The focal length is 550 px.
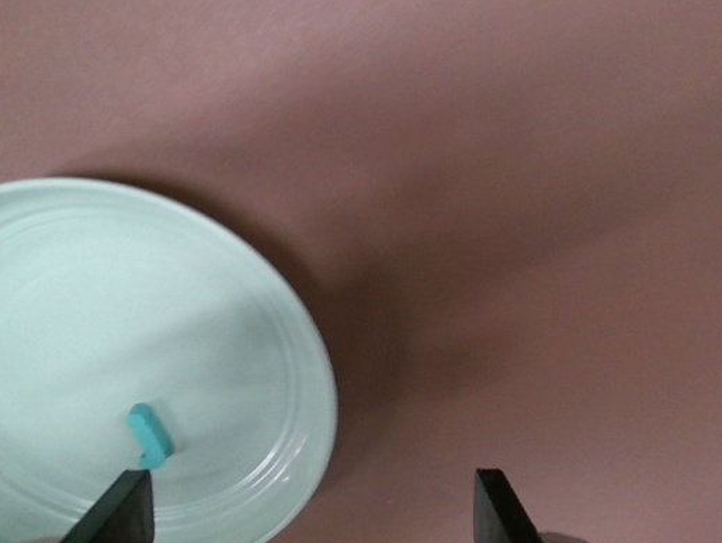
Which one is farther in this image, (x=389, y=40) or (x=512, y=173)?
(x=512, y=173)

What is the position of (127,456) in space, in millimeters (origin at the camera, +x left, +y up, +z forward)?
(112, -89, 257)

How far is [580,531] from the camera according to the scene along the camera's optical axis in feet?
0.964

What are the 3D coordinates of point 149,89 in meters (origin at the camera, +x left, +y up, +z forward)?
(0.080, 0.069, 0.205)

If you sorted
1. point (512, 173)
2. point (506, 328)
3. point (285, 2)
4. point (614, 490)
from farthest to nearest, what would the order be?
1. point (614, 490)
2. point (506, 328)
3. point (512, 173)
4. point (285, 2)

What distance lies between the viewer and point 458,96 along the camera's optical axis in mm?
212

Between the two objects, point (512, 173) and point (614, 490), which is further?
point (614, 490)

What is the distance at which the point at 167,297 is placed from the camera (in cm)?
22.9

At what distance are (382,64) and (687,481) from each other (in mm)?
261

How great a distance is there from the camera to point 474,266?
0.777 feet

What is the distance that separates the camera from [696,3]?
8.04 inches

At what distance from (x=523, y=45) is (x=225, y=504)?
0.242m

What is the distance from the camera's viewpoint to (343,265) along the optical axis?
0.233m

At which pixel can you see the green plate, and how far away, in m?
(66, 311), 0.230 m

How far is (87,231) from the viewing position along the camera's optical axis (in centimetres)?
21.5

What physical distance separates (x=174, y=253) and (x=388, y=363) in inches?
4.18

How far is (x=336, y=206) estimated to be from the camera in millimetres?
224

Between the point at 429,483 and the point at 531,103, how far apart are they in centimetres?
18.8
